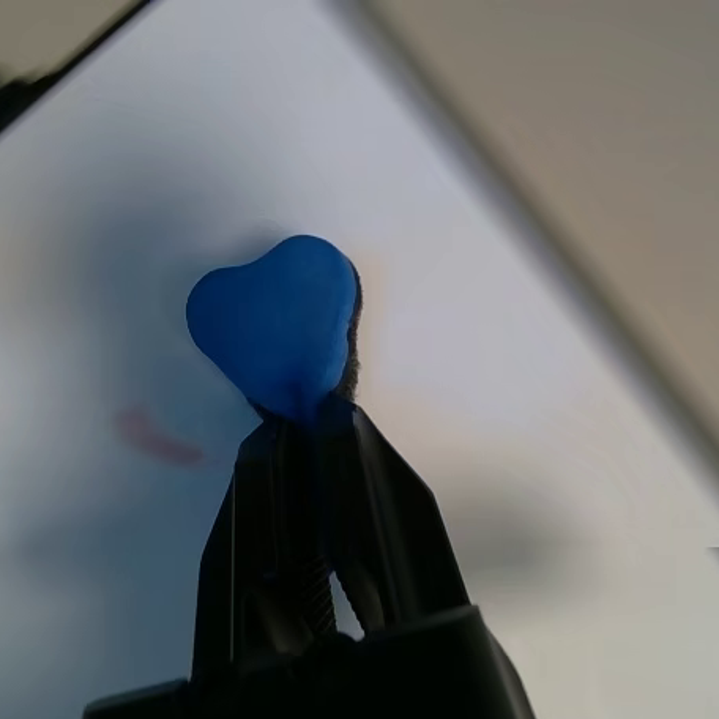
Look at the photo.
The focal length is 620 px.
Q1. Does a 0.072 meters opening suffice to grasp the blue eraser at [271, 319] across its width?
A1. yes

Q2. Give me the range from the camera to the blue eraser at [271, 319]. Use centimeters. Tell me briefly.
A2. The blue eraser at [271, 319] has a depth from the camera of 14 centimeters.

